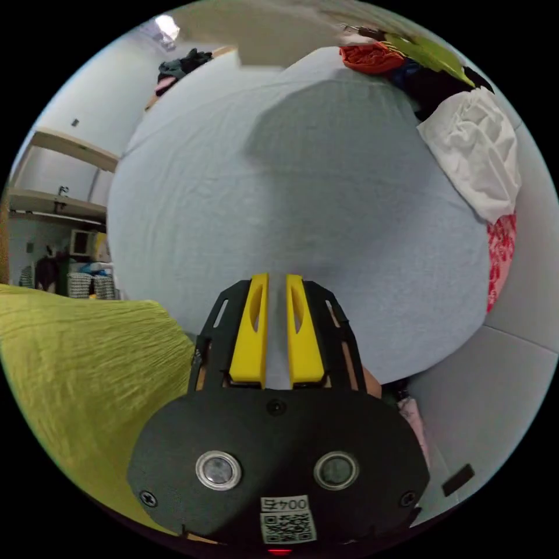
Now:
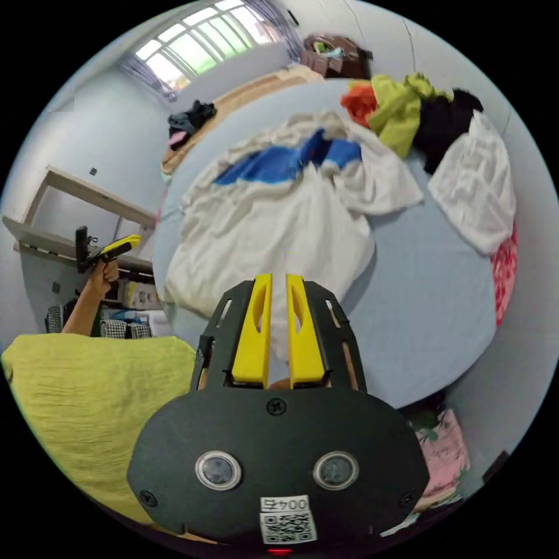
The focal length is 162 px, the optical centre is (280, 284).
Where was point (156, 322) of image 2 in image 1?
[120, 274]
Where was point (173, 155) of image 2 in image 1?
[156, 100]
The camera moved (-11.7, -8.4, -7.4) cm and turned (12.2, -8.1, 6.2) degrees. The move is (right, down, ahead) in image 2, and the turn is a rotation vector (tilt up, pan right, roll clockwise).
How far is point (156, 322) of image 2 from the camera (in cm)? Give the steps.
In image 1: (120, 274)
Lens distortion: too large to triangulate
Depth by eye ≈ 164.1 cm
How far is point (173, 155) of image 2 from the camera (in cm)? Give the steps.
In image 1: (156, 100)
Lens distortion: too large to triangulate
Depth by eye ≈ 205.9 cm
